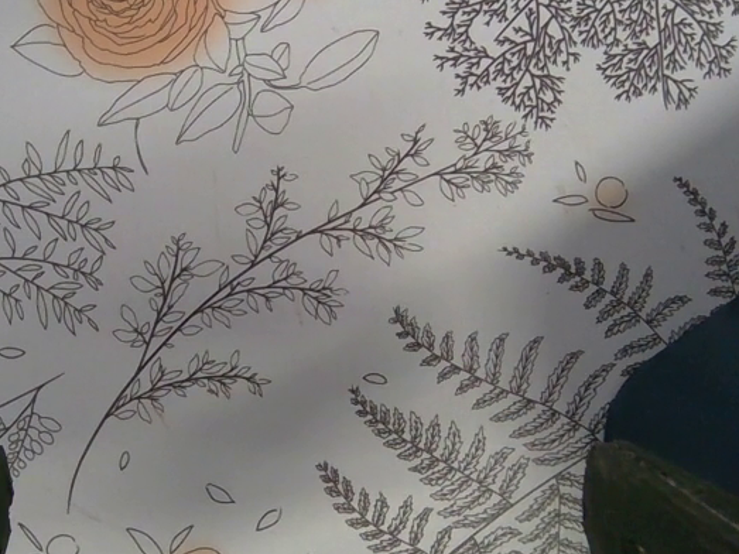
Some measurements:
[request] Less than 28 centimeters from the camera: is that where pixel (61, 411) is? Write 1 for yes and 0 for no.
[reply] 1
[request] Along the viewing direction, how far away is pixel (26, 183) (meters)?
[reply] About 0.122 meters.
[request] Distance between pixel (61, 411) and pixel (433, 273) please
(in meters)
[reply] About 0.087 meters.
